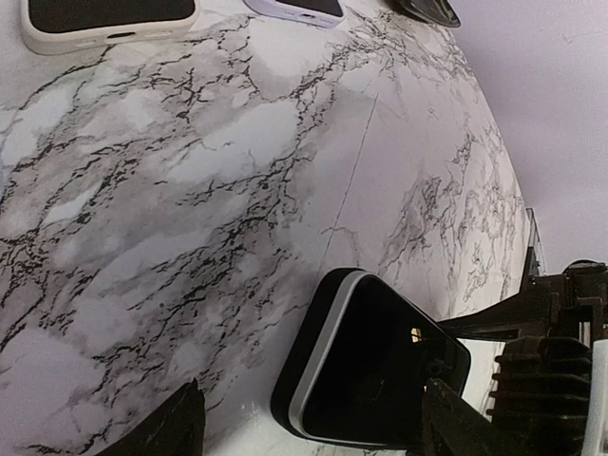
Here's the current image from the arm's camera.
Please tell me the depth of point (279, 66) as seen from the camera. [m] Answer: approximately 0.149 metres
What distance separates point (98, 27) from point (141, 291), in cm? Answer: approximately 9.6 centimetres
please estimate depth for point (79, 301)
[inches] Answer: approximately 3.1 inches
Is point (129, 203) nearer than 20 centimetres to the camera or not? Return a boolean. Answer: true
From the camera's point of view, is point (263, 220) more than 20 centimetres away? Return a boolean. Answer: false
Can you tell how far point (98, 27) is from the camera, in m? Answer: approximately 0.081 metres
